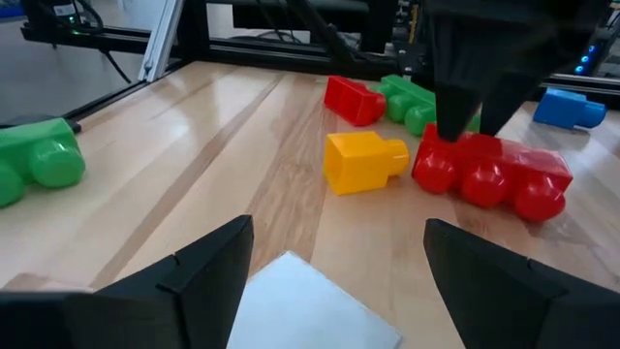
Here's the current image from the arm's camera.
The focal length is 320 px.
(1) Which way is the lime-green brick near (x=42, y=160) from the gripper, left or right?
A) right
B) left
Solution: B) left
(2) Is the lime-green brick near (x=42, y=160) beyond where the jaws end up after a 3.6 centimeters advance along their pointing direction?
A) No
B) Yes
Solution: B) Yes
